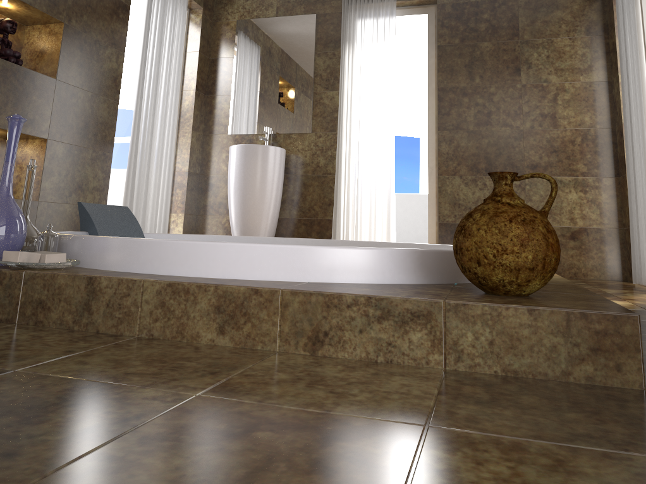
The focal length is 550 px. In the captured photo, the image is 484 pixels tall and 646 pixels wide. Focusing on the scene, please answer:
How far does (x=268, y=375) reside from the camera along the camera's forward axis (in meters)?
1.00

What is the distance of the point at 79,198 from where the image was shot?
3417 millimetres

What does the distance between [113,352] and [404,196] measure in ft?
19.6

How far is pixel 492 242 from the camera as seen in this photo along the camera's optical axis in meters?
1.17

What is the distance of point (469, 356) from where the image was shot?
109 cm

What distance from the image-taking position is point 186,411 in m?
0.80

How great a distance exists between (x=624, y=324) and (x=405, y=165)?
19.6 m

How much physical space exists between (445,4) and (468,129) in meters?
1.08

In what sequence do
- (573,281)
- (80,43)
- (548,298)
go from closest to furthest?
1. (548,298)
2. (80,43)
3. (573,281)

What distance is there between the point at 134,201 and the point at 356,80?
1.98 meters

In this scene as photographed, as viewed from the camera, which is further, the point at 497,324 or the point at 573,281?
the point at 573,281

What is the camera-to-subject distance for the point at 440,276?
149 cm

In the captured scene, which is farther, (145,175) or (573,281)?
(145,175)

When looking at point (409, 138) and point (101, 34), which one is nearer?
point (101, 34)

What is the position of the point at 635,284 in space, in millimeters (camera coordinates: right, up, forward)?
(2010, -257, 3665)

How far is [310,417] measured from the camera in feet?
2.61

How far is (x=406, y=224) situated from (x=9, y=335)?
591 cm

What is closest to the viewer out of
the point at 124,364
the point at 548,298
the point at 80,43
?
the point at 124,364

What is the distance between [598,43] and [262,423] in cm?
416

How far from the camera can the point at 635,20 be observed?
120 inches

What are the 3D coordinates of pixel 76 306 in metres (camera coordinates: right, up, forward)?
(-0.57, -0.14, 1.34)

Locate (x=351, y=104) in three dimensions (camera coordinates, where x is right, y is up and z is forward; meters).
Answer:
(0.24, 1.12, 4.39)

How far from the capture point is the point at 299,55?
4.55m
